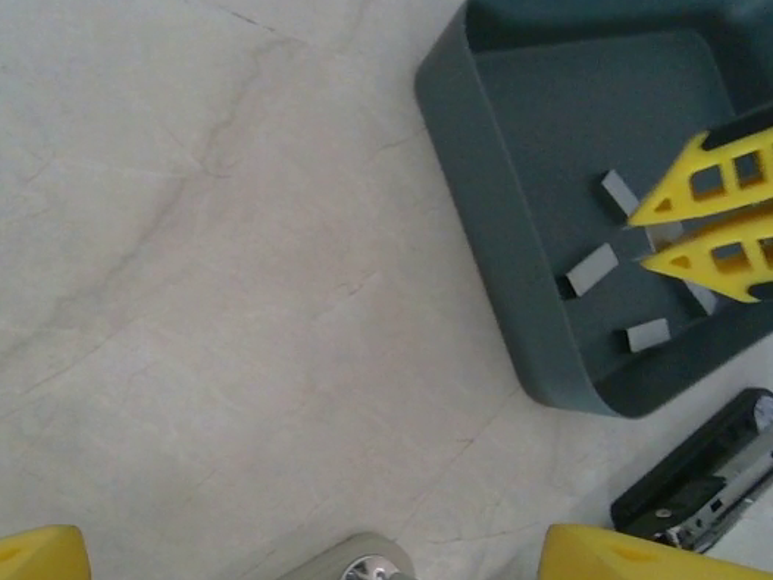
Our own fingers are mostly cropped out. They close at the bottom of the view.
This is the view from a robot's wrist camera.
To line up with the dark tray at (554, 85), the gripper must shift right.
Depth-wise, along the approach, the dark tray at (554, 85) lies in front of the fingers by 25.2 centimetres.
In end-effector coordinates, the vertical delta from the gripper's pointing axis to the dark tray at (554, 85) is 6.0 centimetres up.
